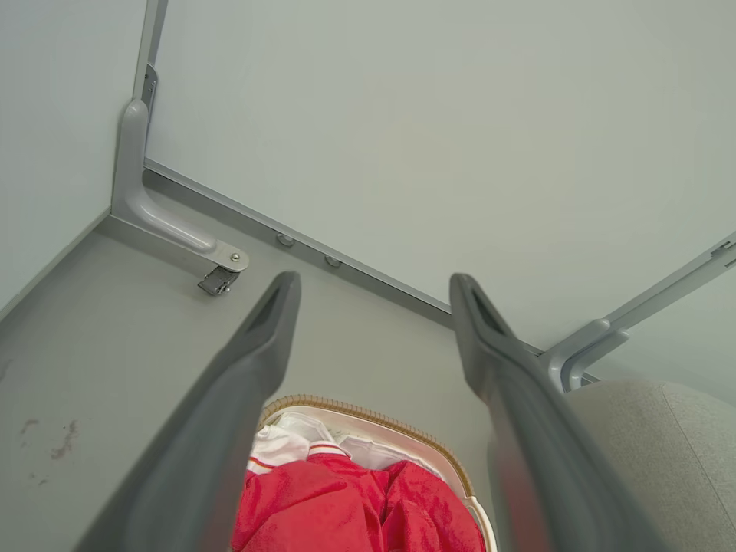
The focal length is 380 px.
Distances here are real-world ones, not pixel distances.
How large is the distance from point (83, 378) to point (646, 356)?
109.7 cm

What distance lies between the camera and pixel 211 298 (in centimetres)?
61.2

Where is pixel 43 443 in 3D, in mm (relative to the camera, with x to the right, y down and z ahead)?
(-354, 184, 396)

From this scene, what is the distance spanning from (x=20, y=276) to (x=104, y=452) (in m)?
0.216

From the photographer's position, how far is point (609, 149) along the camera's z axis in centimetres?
55.2

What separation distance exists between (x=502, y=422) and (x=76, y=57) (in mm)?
422

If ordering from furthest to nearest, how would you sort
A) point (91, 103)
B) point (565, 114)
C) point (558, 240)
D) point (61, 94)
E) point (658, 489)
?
point (558, 240), point (565, 114), point (658, 489), point (91, 103), point (61, 94)

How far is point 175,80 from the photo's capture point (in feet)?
1.712

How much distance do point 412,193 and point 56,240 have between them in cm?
49.1

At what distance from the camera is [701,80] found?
1.558 feet

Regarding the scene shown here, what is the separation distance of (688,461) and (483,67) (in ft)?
1.845

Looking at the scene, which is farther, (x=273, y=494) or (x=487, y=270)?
(x=487, y=270)

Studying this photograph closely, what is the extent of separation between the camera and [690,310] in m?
0.772

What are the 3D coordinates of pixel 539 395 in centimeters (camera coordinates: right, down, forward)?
(3.2, 2.2, 7.0)

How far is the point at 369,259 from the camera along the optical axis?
2.410ft

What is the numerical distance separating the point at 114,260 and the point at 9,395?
227 millimetres

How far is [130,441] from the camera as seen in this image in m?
0.440

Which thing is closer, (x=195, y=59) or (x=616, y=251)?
(x=195, y=59)

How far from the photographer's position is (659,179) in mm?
578

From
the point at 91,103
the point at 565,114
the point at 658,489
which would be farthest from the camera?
the point at 565,114

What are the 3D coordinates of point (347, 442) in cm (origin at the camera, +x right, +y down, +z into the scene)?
(-2.4, 20.8, 47.4)

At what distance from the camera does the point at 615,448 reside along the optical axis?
1.674 feet
